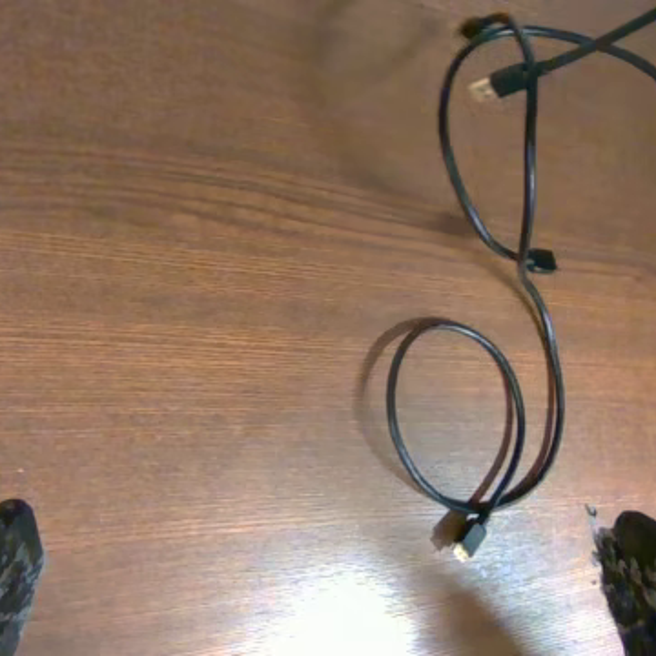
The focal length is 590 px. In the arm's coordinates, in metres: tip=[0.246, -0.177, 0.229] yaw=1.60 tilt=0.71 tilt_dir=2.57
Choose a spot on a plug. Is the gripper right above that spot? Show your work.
Plug: pixel (472, 534)
Going straight down, the gripper lands at: (133, 439)
Gap right in the image ≈ 0.220 m
Gap up in the image ≈ -0.068 m
Image right, in the arm's axes = (cos(yaw), sin(yaw)) = (cos(1.60), sin(1.60)) = (-0.029, 1.000)
Image up, in the arm's axes = (-sin(yaw), cos(yaw)) = (-1.000, -0.029)
Move = gap right × image right + gap up × image up = 0.220 × (-0.029, 1.000) + (-0.068) × (-1.000, -0.029) = (0.062, 0.222) m
Goal = tip + move = (0.246, -0.177) + (0.062, 0.222) = (0.308, 0.045) m
Distance to move = √(0.062² + 0.222²) = 0.230 m
Lined up (within 0.02 m)? 0.230 ≥ 0.02, so no
